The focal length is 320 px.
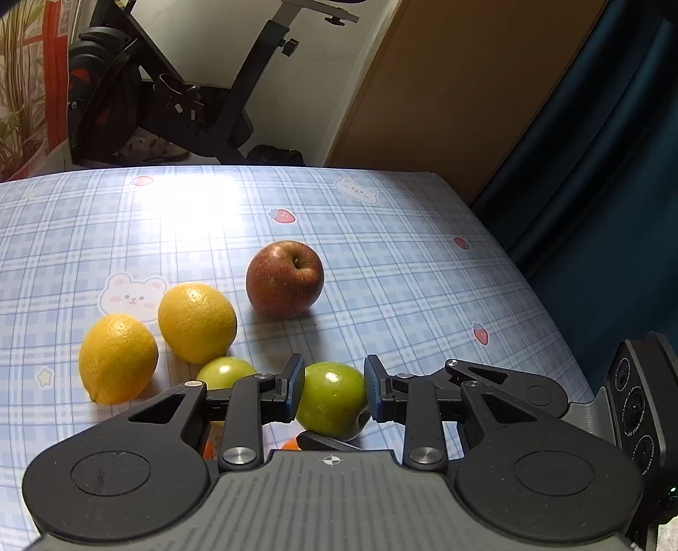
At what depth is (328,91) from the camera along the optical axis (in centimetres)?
101.7

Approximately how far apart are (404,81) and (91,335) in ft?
1.78

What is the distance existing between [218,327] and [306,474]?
0.16 meters

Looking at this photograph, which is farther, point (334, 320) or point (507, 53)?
point (507, 53)

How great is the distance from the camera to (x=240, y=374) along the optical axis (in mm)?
183

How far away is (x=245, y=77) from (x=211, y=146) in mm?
250

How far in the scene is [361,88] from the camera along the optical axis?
470 millimetres

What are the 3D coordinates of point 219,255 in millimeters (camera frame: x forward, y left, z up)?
(286, 115, 26)

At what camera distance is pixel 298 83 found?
39.08 inches

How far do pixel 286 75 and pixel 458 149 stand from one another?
2.543 ft

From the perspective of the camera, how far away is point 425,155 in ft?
1.83

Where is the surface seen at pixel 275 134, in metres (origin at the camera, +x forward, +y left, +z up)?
(1.118, 0.252, 0.573)

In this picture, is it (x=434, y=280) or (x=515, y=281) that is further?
(x=515, y=281)

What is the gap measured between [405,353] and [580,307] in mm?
371

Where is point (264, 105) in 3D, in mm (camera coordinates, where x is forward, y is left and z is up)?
(1055, 289, 675)

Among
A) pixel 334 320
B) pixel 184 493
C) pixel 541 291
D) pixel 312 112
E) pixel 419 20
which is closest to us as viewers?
pixel 184 493

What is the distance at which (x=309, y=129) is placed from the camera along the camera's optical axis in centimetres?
111.3

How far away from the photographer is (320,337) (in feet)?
0.89

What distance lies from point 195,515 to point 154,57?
1039 mm

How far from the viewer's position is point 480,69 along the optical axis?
0.41 meters

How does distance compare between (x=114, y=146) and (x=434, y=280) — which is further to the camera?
(x=114, y=146)

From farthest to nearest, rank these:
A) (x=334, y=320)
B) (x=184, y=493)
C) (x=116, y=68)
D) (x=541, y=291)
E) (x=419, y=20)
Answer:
(x=116, y=68) > (x=541, y=291) > (x=419, y=20) > (x=334, y=320) > (x=184, y=493)

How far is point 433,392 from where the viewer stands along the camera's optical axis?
3.43 inches
